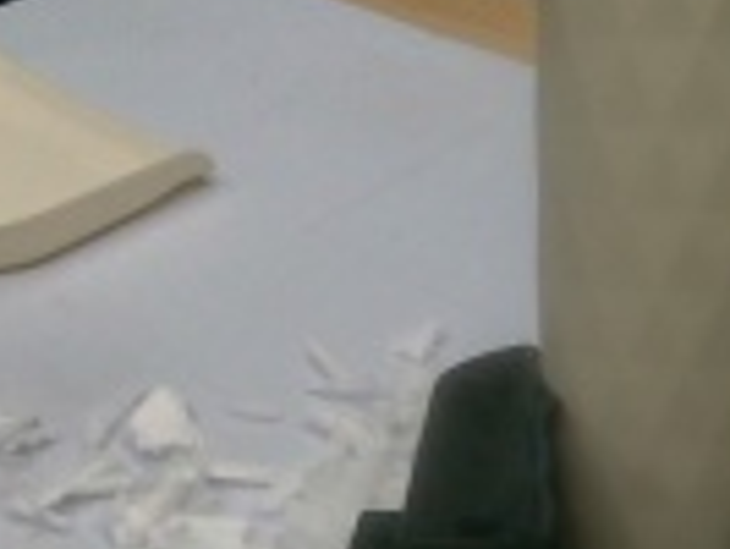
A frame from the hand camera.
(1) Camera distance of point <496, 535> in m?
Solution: 0.075
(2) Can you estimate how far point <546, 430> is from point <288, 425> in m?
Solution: 0.271
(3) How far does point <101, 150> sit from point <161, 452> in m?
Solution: 0.187
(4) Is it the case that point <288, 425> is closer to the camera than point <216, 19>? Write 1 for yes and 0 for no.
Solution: 1
